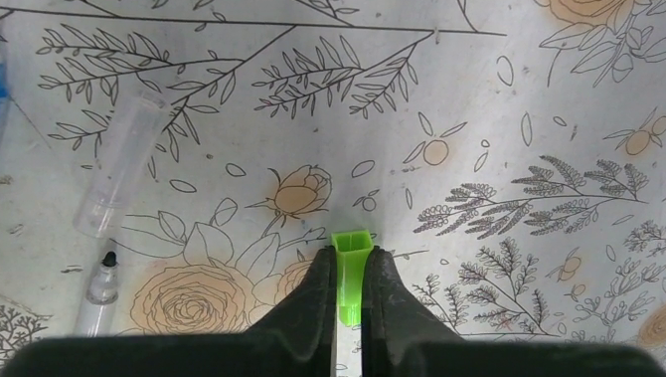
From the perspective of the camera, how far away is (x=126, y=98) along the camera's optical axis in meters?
0.11

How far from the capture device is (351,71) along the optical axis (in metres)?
0.12

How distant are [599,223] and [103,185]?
0.622 feet

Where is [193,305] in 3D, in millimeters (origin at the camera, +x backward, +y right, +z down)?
(-148, -47, 40)

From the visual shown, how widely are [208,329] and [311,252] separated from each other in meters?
0.05

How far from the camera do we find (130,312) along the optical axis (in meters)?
0.14

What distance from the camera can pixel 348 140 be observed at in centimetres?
13.3

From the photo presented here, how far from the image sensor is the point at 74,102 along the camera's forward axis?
4.36 inches

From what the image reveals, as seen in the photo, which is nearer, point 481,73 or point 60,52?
point 60,52

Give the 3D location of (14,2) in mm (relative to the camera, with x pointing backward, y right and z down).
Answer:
(-99, -69, -41)

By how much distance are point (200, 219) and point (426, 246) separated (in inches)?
3.22

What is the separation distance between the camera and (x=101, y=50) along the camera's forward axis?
0.11 meters

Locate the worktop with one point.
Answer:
(556, 81)

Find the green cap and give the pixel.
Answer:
(348, 244)

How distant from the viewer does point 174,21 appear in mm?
108

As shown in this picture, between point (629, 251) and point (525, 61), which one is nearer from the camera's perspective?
point (525, 61)

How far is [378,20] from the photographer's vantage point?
0.12 m
